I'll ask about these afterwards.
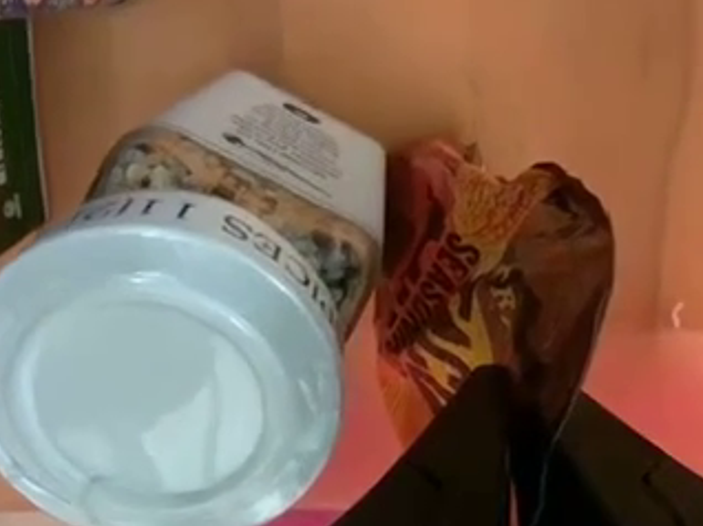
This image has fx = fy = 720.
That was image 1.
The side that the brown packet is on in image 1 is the right.
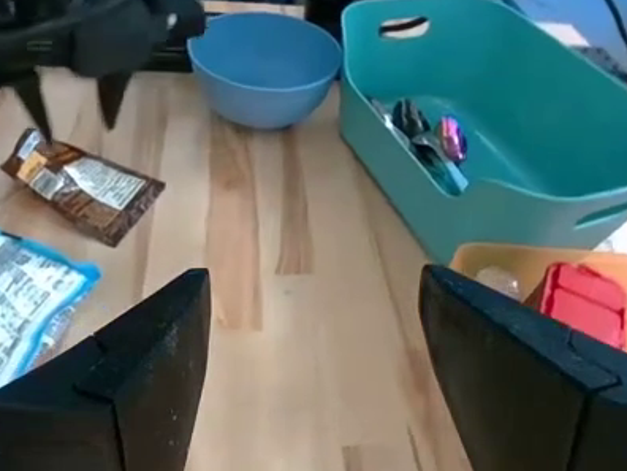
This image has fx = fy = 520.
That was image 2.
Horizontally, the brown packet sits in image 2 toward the left.
